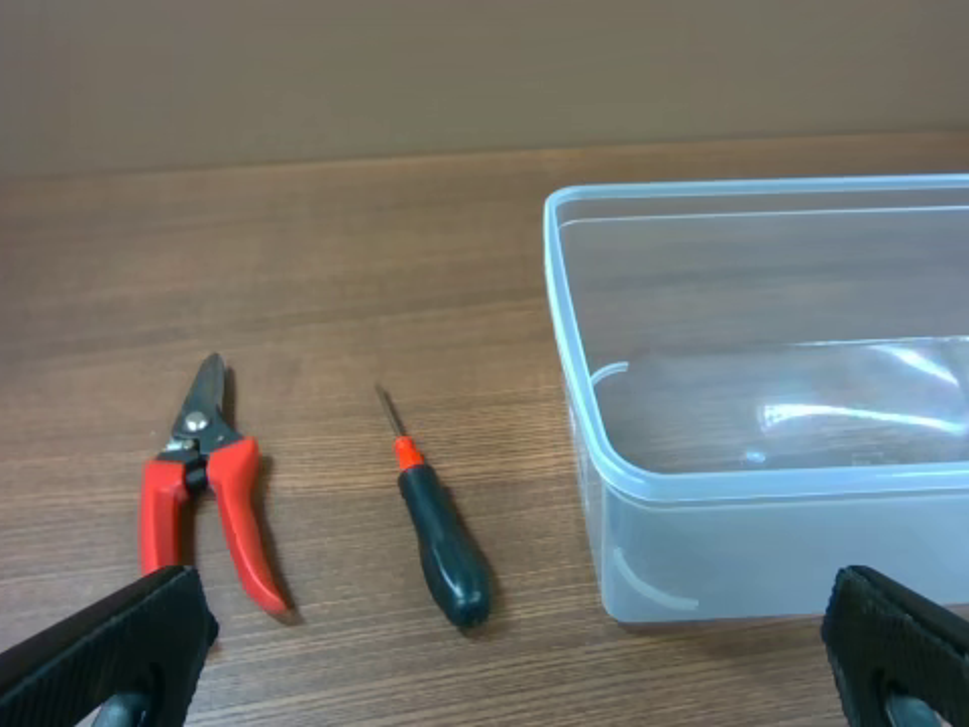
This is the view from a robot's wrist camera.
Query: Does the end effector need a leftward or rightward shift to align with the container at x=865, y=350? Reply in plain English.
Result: Relative to the end effector, the container at x=865, y=350 falls on the right.
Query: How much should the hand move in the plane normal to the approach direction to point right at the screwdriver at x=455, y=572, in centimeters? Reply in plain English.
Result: The in-plane displacement from the gripper axis to the screwdriver at x=455, y=572 amounts to 2.5 centimeters left and 10.7 centimeters down.
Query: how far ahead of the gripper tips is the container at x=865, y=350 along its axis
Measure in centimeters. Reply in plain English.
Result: Only counting the approach direction, the container at x=865, y=350 is forward of the fingertip plane by 27.0 centimeters.
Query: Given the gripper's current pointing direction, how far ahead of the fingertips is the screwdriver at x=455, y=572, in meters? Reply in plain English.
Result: Projected onto the approach axis, the distance from the fingertips to the screwdriver at x=455, y=572 comes to 0.117 meters.
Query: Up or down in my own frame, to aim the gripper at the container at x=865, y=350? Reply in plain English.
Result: In the tool frame, the vertical direction toward the container at x=865, y=350 is down.
